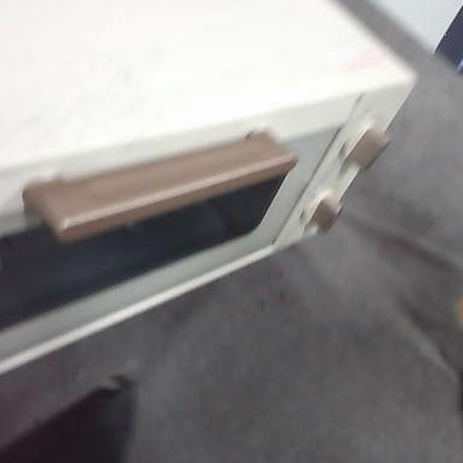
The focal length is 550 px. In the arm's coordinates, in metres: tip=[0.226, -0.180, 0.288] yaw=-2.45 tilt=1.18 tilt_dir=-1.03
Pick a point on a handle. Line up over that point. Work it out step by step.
Handle: pixel (158, 183)
Going straight down, the gripper lands: below the picture
Offset right in the picture ≈ -0.046 m
Offset up in the picture ≈ 0.130 m
Picture right, in the arm's axes = (cos(yaw), sin(yaw)) = (cos(-2.45), sin(-2.45)) = (-0.770, -0.638)
Picture up, in the arm's axes = (-sin(yaw), cos(yaw)) = (0.638, -0.770)
Move = offset right · picture right + offset up · picture up = -0.046 · (-0.770, -0.638) + 0.130 · (0.638, -0.770) = (0.118, -0.071) m
New position = tip + move = (0.226, -0.180) + (0.118, -0.071) = (0.344, -0.251) m
Distance to move = √(0.118² + (-0.071)²) = 0.138 m
Lined up to begin with (within 0.02 m)? 0.138 ≥ 0.02, so no
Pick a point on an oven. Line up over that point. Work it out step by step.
Oven: pixel (121, 50)
Going straight down, the gripper lands: below the picture
Offset right in the picture ≈ -0.078 m
Offset up in the picture ≈ 0.197 m
Picture right, in the arm's axes = (cos(yaw), sin(yaw)) = (cos(-2.45), sin(-2.45)) = (-0.770, -0.638)
Picture up, in the arm's axes = (-sin(yaw), cos(yaw)) = (0.638, -0.770)
Move = offset right · picture right + offset up · picture up = -0.078 · (-0.770, -0.638) + 0.197 · (0.638, -0.770) = (0.186, -0.102) m
New position = tip + move = (0.226, -0.180) + (0.186, -0.102) = (0.412, -0.282) m
Distance to move = √(0.186² + (-0.102)²) = 0.212 m
Lined up to begin with (within 0.02 m)? 0.212 ≥ 0.02, so no
